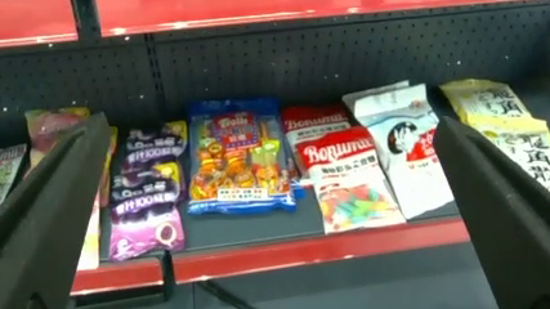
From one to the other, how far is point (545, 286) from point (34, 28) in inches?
13.16

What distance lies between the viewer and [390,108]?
735 millimetres

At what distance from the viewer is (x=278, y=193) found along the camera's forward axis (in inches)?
24.82

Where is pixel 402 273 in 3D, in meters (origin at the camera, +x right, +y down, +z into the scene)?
(0.302, 0.285, 1.028)

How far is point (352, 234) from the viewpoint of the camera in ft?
2.061

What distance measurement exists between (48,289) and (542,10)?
90.3cm

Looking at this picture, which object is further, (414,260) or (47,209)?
(414,260)

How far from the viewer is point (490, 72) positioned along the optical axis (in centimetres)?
85.9

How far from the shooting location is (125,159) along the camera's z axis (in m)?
0.691

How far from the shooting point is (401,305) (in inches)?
38.49

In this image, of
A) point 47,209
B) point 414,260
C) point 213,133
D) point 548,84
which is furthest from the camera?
point 414,260

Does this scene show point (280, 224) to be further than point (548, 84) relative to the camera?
No

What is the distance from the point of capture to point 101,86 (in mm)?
695

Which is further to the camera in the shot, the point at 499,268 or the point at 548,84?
the point at 548,84

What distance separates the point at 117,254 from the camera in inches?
22.69

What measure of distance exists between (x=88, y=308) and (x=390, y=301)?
2.227ft

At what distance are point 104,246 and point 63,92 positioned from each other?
283 mm

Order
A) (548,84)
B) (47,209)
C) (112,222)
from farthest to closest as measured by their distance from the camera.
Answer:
(548,84)
(112,222)
(47,209)

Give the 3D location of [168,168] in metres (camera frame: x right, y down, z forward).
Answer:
(-0.173, 0.023, 0.670)

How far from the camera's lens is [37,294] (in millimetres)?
75

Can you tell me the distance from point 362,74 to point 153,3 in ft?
1.819

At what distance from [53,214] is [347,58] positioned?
2.373 ft

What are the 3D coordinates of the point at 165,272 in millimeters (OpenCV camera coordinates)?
(-158, 170, 595)
